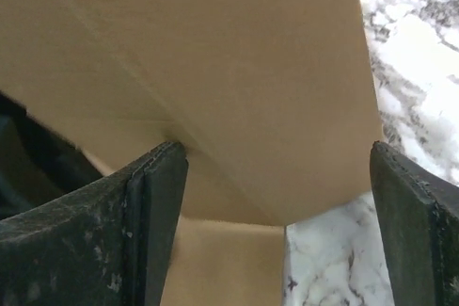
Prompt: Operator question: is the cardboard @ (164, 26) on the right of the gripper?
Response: No

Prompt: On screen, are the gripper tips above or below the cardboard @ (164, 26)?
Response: Below

